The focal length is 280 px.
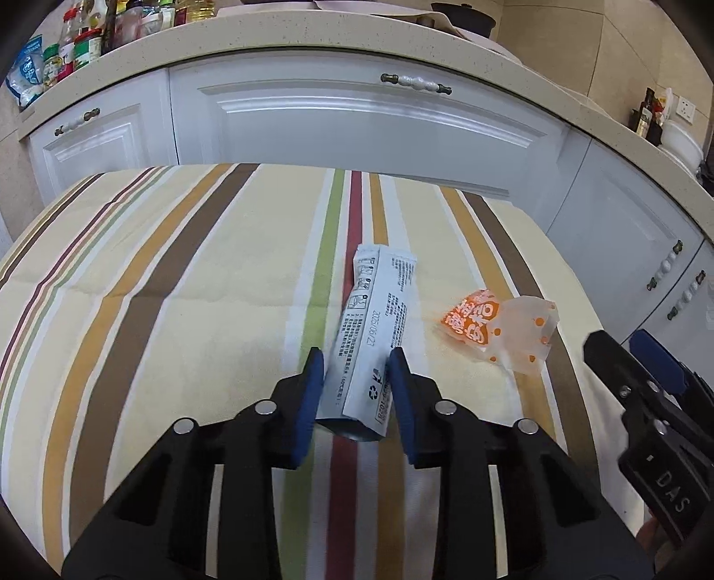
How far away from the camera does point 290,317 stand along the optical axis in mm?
158

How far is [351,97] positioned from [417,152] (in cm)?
15.7

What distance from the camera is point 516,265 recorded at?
0.740ft

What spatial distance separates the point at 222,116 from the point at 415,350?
1.418 ft

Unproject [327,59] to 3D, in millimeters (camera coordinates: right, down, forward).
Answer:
(-44, -333, 296)

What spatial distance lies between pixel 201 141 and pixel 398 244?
38.3cm

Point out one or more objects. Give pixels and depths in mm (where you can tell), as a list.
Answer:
- long white sachet (377, 321): 134 mm
- speckled countertop (312, 31)
- striped tablecloth (178, 312): 147 mm
- orange-and-clear snack wrapper (496, 330)

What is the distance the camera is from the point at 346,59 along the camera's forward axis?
0.984ft

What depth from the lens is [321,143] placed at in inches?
15.92

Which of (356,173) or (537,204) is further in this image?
(537,204)

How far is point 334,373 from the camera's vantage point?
0.121 meters

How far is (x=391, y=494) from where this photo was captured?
97 mm

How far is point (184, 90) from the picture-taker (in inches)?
10.91

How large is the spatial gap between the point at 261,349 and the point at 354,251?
0.334 ft

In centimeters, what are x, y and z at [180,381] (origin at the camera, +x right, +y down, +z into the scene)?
(-9.4, 4.9, 11.8)

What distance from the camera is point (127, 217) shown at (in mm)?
209

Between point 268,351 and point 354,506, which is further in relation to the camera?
point 268,351

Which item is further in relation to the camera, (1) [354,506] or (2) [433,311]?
(2) [433,311]
